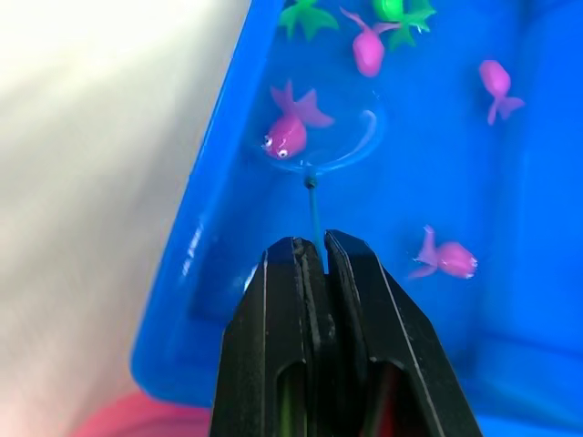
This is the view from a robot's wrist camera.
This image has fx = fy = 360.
Question: Looking at this photo, what's the depth of the pink fish at pixel (289, 135) in m?
Answer: 0.153

Question: Camera distance of the surface at (117, 66) in m?
Answer: 0.156

Question: What's the camera depth reading for the surface at (269, 147) in m?
Answer: 0.155

Question: Need to know the nearer one: the surface at (120, 99) or the surface at (359, 255).
Answer: surface at (359, 255)

Question: Find the real distance, not the image one, between the pink fish at pixel (289, 135) and the surface at (23, 138). Give it in m.
Answer: 0.107

Question: I need to know if the surface at (158, 73) is closer than 0.4 metres to the camera.
Answer: yes

Question: How far does the camera sit from the surface at (23, 138) in m?
Answer: 0.140

